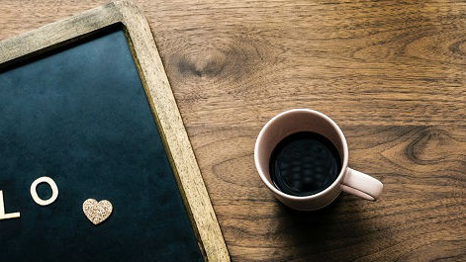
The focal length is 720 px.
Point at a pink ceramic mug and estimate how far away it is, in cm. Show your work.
Position in the image: (324, 130)
Opposite edges: (263, 126), (374, 200)
Size in pixels = √((374 - 263)² + (200 - 126)²) = 133 px
Real size ≈ 11.3 cm
Distance = focal length × real size / size in pixels = 720 × 11.3 / 133 = 61.2 cm
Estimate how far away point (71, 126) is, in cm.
67.4
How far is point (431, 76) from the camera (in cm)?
67.8
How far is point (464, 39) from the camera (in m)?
0.68
